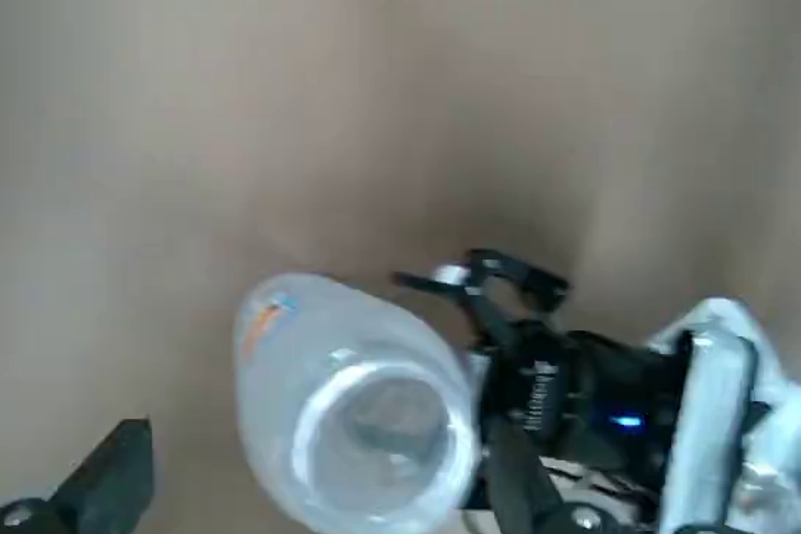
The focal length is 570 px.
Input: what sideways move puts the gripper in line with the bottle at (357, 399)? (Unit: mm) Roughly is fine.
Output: right 9 mm
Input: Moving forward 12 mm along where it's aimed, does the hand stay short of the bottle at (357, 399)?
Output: yes
